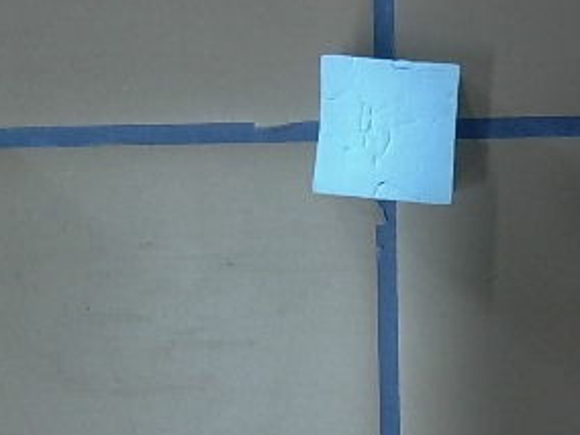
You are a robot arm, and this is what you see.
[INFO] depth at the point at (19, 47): 47.8 centimeters.
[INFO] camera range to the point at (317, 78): 45.7 centimeters.
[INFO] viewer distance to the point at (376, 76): 39.4 centimeters.
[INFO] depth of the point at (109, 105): 47.4 centimeters.
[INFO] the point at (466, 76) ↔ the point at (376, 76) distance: 7.1 centimeters.
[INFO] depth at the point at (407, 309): 46.2 centimeters.
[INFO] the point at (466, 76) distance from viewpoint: 44.6 centimeters.
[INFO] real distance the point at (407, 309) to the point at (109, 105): 17.6 centimeters.
